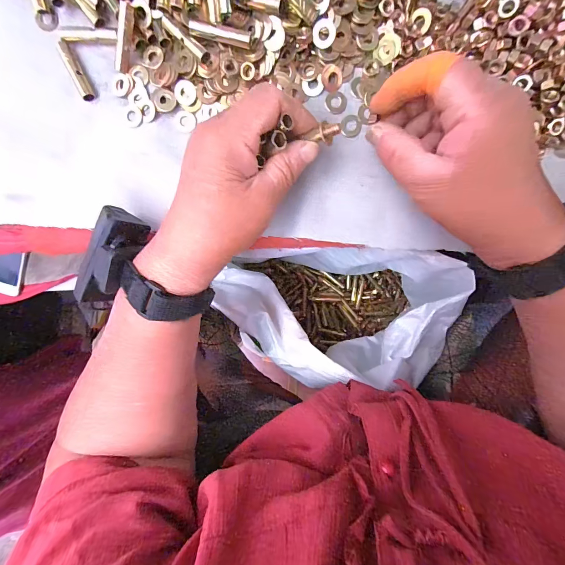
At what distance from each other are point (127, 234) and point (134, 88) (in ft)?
0.401

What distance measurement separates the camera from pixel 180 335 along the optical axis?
222mm

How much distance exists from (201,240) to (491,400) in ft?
1.079

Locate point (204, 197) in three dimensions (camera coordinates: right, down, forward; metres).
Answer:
(-0.046, -0.050, 0.181)

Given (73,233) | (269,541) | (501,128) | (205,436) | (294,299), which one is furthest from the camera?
(294,299)

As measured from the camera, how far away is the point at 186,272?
7.72 inches

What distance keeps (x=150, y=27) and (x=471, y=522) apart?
15.53 inches

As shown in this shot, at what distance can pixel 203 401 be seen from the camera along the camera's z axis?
1.044 ft

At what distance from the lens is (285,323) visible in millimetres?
399

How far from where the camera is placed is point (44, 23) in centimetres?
24.0

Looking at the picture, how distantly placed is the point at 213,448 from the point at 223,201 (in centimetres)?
25.3

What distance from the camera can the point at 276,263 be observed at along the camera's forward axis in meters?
0.592

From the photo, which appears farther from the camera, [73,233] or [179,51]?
[73,233]

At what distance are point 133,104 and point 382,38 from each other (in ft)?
0.650

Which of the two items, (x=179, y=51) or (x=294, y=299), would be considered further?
(x=294, y=299)

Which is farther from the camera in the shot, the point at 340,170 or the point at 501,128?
the point at 340,170

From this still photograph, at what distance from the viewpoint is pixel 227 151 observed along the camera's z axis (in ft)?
0.575

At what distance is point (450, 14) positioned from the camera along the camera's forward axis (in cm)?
22.8

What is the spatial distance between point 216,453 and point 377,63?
0.375 meters

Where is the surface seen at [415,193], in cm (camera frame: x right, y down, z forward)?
(8.4, -5.6, 19.4)

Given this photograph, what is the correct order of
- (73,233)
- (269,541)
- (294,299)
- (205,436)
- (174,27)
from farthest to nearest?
1. (294,299)
2. (205,436)
3. (73,233)
4. (174,27)
5. (269,541)

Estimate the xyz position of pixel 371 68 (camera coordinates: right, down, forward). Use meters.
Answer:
(0.069, -0.165, 0.238)

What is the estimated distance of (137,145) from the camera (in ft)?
0.822
